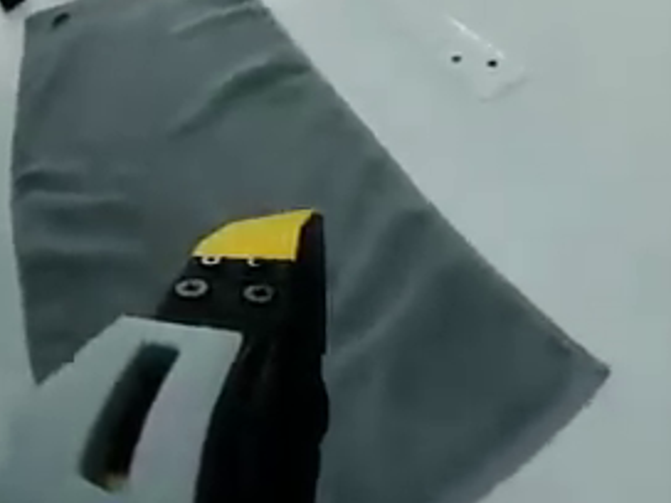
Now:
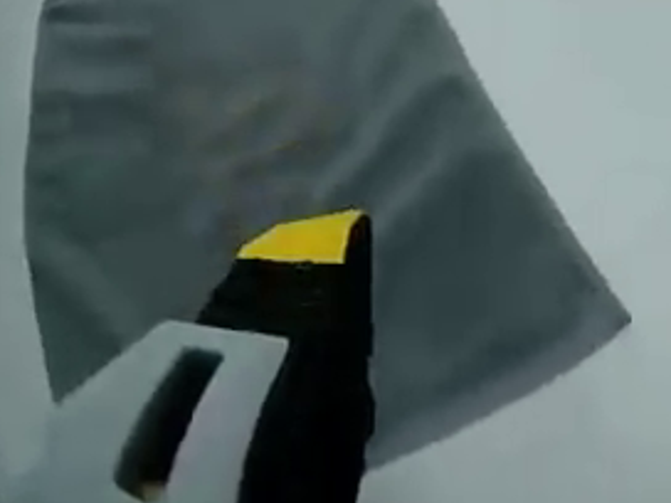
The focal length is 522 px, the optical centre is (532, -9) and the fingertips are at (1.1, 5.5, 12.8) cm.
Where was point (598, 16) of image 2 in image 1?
[525, 141]
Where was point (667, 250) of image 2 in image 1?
[634, 312]
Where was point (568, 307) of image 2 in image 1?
[554, 372]
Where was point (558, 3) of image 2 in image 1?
[490, 137]
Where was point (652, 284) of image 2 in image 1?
[626, 344]
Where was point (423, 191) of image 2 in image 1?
[408, 307]
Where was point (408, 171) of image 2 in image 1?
[389, 297]
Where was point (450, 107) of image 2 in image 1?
[415, 236]
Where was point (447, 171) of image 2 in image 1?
[424, 290]
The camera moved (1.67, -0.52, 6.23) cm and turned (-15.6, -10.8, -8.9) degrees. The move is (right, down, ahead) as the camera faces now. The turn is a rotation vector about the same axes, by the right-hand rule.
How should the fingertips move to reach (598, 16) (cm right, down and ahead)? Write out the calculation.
In image 1: (525, 141)
Lens distortion: too large to triangulate
Estimated depth ≈ 34.7 cm
Right of the camera = (x - centre x) * depth / focal length = (598 - 532) * 34.7 / 522 = 4.4 cm
Down from the camera = (y - centre y) * depth / focal length = (16 - (-9)) * 34.7 / 522 = 1.7 cm
Offset = (right, down, depth) - fingertips = (4.4, 1.7, 34.7) - (1.1, 5.5, 12.8) = (3.3, -3.8, 21.9) cm
If I closed now, would that point be between the fingertips? no
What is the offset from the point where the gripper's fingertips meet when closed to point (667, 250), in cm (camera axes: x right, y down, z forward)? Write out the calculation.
In image 1: (634, 312)
Lens distortion: too large to triangulate
Estimated depth ≈ 23.7 cm
Right of the camera ≈ 6.9 cm
Down from the camera ≈ 13.3 cm
Offset = (right, down, depth) - fingertips = (6.9, 13.3, 23.7) - (1.1, 5.5, 12.8) = (5.8, 7.8, 10.9) cm
If I closed now, would that point be between the fingertips? no
